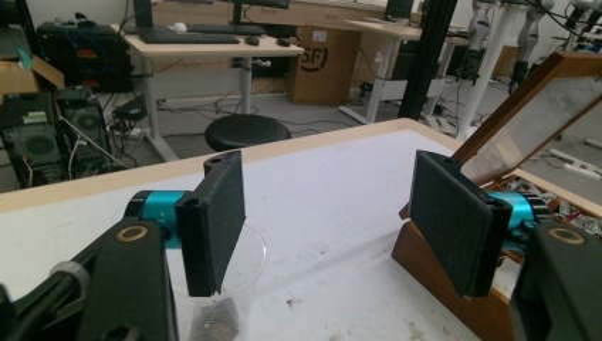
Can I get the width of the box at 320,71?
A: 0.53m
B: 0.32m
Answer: A
